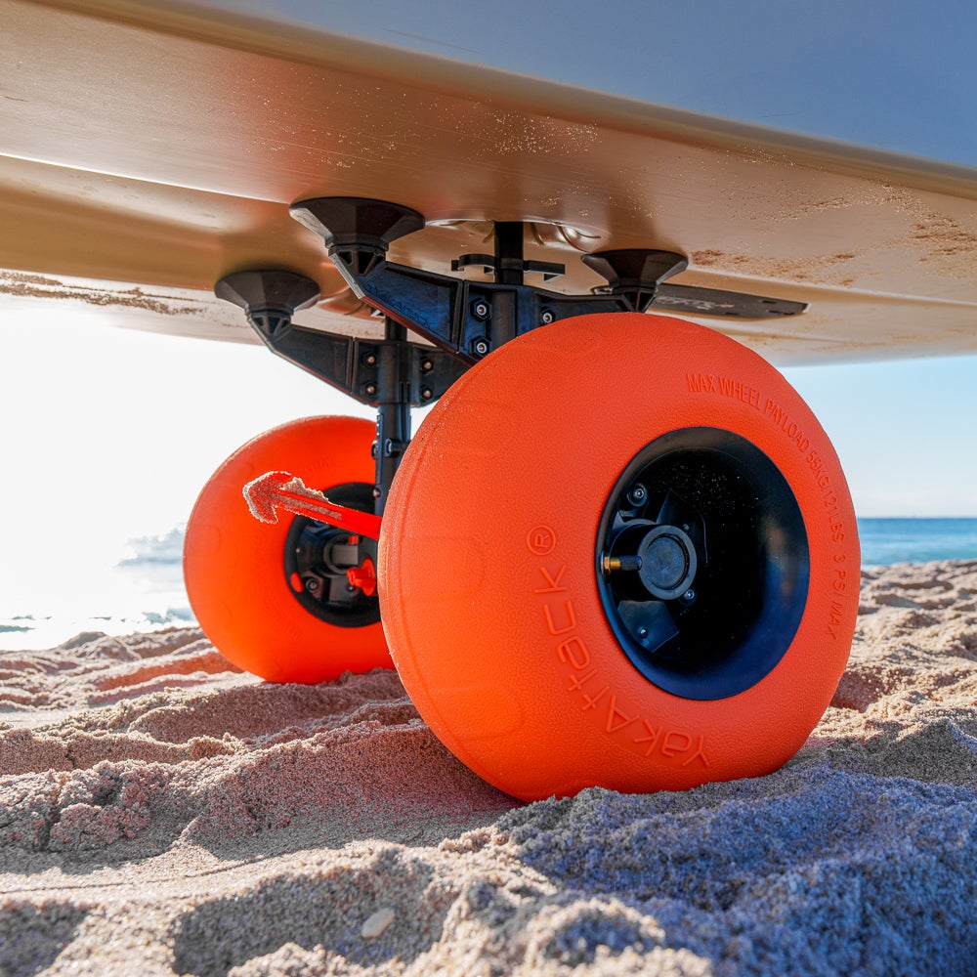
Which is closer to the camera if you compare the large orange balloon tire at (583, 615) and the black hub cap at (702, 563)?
The large orange balloon tire
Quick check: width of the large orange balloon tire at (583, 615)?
29.4 centimetres
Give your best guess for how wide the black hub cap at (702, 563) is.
16.9 centimetres
